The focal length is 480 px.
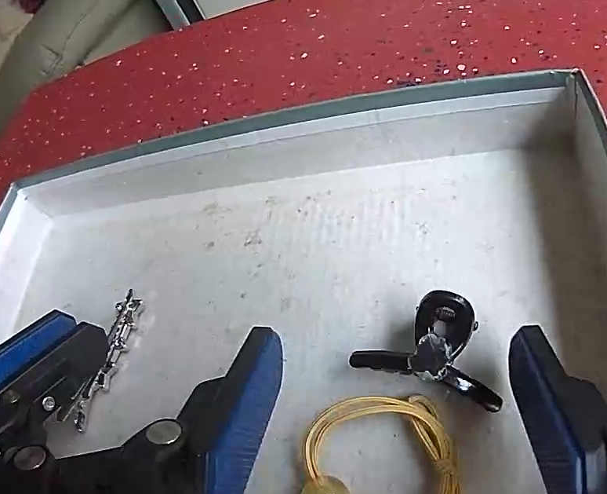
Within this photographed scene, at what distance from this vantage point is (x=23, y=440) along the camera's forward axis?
0.404 ft

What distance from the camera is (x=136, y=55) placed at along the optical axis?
0.346 m

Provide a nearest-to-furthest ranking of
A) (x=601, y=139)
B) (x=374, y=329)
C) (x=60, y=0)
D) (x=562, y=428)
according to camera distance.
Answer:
(x=562, y=428), (x=601, y=139), (x=374, y=329), (x=60, y=0)

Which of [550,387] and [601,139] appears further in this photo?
[601,139]

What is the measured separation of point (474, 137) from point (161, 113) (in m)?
0.194

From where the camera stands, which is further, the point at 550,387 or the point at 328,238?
the point at 328,238

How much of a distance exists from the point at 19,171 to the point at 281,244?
0.914ft

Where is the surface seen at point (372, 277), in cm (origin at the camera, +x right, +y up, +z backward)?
(2.3, -1.0, -16.1)

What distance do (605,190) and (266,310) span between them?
0.119 meters

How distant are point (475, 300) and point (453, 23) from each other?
0.154 metres

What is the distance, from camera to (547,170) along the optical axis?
0.506 ft

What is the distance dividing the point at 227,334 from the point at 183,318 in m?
0.023

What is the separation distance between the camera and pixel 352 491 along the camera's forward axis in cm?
12.8

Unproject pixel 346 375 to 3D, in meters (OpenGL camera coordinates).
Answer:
(0.012, -0.040, -0.147)

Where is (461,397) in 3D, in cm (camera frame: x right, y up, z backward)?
(4.4, -4.4, -13.0)

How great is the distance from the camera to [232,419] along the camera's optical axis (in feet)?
0.292

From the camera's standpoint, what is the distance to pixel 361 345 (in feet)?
0.494

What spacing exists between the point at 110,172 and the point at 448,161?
0.155 m

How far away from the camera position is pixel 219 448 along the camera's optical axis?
0.266 feet

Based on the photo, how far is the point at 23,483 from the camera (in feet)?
0.226

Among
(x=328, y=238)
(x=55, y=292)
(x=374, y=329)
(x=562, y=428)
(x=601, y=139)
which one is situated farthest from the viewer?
(x=55, y=292)

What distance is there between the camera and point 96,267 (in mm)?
224

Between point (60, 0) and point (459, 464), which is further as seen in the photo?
point (60, 0)
